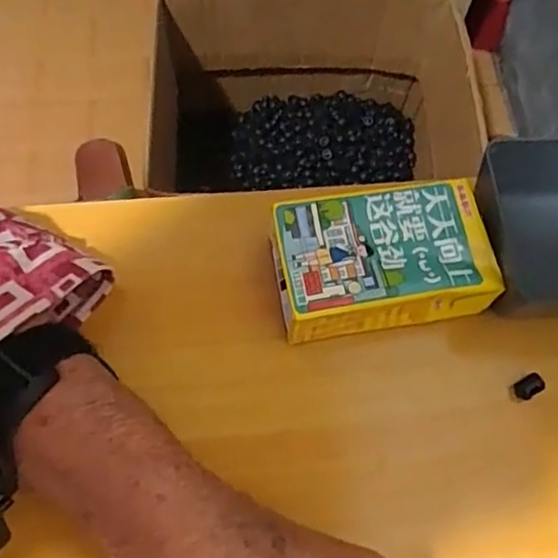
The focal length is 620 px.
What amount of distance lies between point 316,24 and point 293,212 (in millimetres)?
544

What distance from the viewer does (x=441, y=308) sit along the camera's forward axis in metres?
0.330

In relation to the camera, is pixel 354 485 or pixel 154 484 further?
pixel 354 485

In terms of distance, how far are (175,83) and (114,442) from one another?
27.07 inches

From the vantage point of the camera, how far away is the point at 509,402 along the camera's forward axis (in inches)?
12.91

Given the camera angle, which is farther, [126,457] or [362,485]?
[362,485]

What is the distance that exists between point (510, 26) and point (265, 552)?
1002 millimetres

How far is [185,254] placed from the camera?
13.58 inches

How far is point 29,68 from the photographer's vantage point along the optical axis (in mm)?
985

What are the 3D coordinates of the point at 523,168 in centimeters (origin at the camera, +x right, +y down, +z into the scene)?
(13.6, -6.2, 34.1)

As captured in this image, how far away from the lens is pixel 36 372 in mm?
260

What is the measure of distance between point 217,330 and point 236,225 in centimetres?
6.0

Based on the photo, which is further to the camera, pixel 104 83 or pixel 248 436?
pixel 104 83

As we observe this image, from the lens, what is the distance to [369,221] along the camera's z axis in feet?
1.031

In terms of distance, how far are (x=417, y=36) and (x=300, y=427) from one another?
24.92 inches

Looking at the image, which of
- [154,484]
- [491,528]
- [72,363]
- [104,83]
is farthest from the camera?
[104,83]

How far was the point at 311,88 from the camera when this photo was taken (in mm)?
905

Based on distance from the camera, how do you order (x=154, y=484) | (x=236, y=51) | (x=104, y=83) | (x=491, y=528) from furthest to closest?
(x=104, y=83)
(x=236, y=51)
(x=491, y=528)
(x=154, y=484)

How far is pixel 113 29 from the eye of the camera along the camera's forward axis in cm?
104.1

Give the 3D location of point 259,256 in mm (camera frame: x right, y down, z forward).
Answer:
(-10, -13, 343)

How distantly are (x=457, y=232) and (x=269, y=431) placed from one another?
0.137 m

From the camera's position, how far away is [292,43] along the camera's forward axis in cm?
79.6

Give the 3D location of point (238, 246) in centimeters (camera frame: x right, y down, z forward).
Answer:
(-2.2, -1.9, 34.5)
